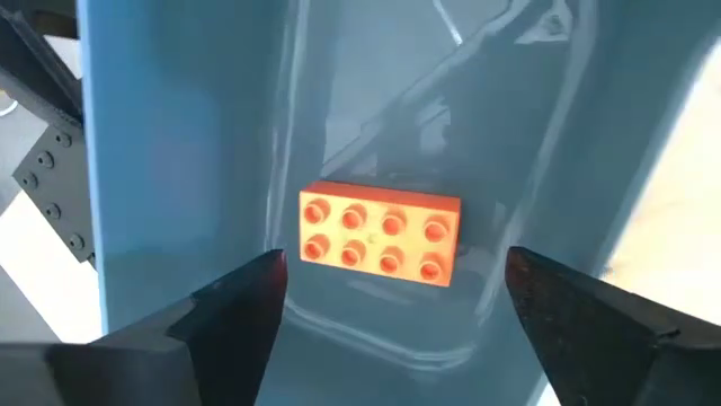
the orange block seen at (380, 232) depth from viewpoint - 5.3 inches
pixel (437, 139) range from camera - 5.7 inches
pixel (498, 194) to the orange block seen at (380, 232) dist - 2.0 inches
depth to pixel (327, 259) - 5.7 inches
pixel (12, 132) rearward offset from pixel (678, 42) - 5.6 inches
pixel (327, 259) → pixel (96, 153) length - 3.3 inches
